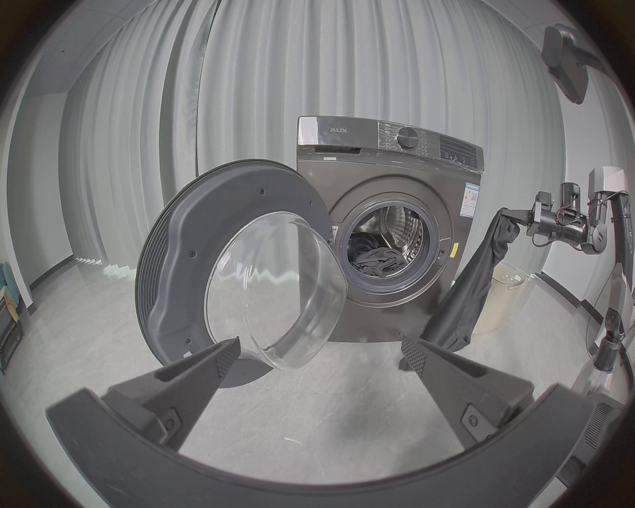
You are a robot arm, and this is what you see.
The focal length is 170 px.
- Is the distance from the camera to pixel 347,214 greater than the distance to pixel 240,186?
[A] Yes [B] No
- [A] Yes
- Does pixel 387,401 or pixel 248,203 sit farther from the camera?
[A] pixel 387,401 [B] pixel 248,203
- [A] pixel 387,401
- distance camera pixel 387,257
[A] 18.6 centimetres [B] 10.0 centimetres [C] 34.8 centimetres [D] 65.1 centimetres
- [D] 65.1 centimetres
